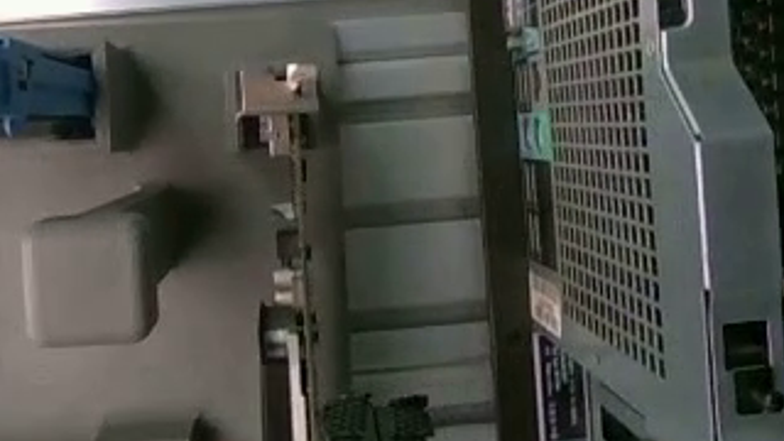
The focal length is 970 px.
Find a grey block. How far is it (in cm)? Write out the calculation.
Pixel: (94, 265)
Edge pixels: (95, 209), (100, 343)
Size in the image = sqrt((100 - 95)^2 + (343 - 209)^2) = 134 px
Physical size ≈ 3.1 cm
Depth = focal length * physical size / size in the image = 970 * 3.1 / 134 = 22.4 cm
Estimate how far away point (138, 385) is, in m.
0.36
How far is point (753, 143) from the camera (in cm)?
20.1
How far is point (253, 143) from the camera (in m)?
0.34
